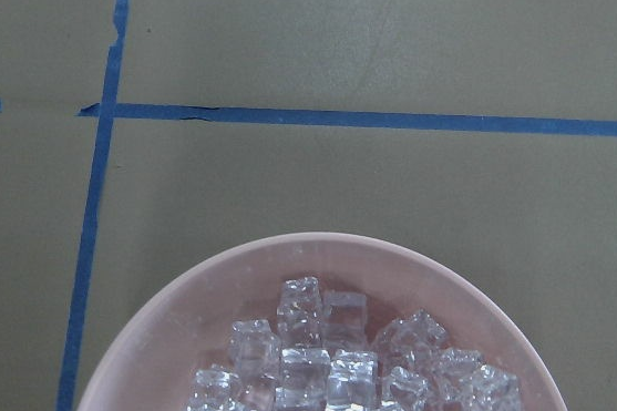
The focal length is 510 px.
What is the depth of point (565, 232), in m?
0.314
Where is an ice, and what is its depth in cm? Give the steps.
Pixel: (352, 376)
Edges: (327, 388), (374, 390)
Size in the image = √((374 − 327)² + (390 − 388)²) = 47 px
Real size ≈ 2.3 cm
Distance from the camera = focal length × real size / size in the image = 510 × 2.3 / 47 = 25.0 cm
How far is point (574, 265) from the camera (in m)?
0.309
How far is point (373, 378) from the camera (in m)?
0.252
